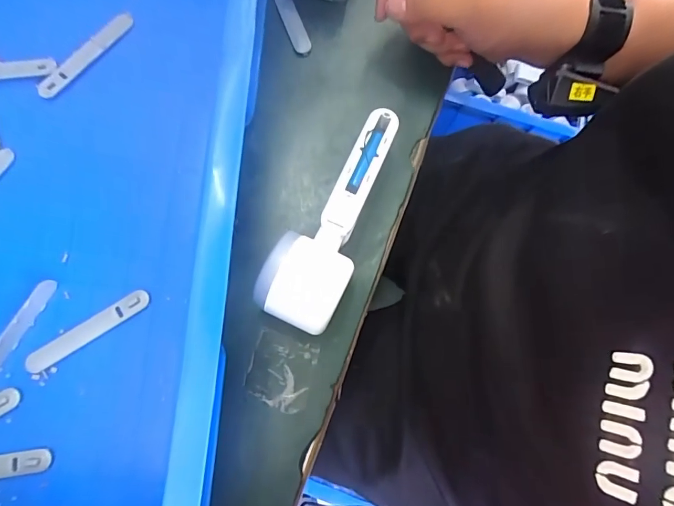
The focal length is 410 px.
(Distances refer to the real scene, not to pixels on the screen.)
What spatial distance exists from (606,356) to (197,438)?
0.26 meters

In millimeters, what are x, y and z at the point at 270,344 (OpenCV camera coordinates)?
(-51, 69, 308)

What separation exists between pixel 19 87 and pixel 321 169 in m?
0.25

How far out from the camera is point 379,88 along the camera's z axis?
0.35 m

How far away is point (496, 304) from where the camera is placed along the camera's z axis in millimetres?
304

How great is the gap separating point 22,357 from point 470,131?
535 mm

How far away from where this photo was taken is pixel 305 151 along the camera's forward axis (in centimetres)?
33.9

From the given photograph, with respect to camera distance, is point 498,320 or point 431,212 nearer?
point 498,320

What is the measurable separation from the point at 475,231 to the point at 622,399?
21.6 centimetres

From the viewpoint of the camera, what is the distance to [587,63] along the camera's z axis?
1.081ft

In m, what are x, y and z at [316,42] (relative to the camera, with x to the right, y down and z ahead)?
(-0.017, -0.181, 0.351)

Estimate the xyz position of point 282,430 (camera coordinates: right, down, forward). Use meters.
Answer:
(-0.040, 0.129, 0.298)

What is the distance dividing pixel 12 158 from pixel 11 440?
0.21 meters

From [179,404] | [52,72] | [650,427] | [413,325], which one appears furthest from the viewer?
[413,325]

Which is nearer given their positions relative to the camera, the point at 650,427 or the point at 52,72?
the point at 650,427

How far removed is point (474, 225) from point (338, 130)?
0.524 feet

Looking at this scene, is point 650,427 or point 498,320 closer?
point 650,427

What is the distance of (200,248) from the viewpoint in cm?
32.9

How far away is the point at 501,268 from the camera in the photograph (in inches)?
12.61

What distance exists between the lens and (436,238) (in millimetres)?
444

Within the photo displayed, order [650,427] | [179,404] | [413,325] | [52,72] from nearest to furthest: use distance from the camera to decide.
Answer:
[650,427]
[179,404]
[52,72]
[413,325]

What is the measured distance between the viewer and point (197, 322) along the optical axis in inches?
12.27

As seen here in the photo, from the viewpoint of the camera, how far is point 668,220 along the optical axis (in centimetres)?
22.2
